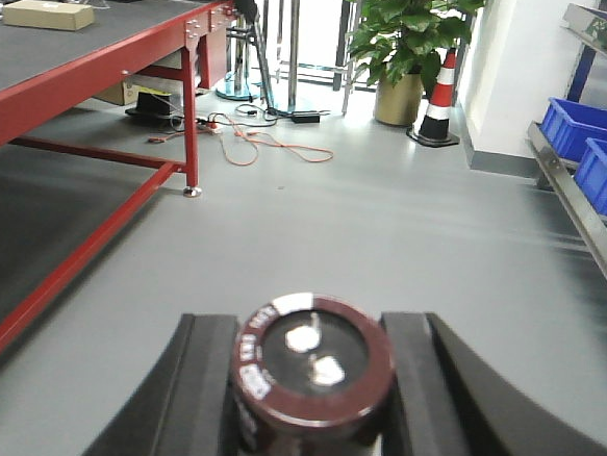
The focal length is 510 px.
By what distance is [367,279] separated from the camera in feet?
6.187

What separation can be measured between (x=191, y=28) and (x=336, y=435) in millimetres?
2056

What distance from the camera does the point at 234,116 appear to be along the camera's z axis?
10.138ft

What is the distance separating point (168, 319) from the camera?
65.03 inches

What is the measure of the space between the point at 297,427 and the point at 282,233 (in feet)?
6.592

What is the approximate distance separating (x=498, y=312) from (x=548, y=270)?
1.248 feet

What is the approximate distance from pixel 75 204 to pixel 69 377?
3.076ft

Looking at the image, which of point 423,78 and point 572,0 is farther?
point 423,78

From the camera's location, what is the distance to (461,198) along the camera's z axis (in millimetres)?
2445

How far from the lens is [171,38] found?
5.930 feet

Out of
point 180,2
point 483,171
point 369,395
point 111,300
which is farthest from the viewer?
point 483,171

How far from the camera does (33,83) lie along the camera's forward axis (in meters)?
1.194

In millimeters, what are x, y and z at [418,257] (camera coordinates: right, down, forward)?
(449, 116, 2023)

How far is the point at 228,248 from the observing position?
1.988m

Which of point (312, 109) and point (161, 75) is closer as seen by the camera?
point (161, 75)

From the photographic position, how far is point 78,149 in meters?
2.298

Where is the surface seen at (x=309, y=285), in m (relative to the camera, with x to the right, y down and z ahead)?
(0.022, 0.205, 1.832)

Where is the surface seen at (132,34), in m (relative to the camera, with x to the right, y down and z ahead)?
(-0.537, -0.610, 1.620)

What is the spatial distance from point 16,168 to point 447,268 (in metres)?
1.958

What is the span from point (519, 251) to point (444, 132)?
1.069 meters

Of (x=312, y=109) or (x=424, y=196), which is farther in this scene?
(x=312, y=109)

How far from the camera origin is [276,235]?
207.7 cm

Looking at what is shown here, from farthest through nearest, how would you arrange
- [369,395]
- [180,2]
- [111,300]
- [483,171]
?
[483,171]
[180,2]
[111,300]
[369,395]
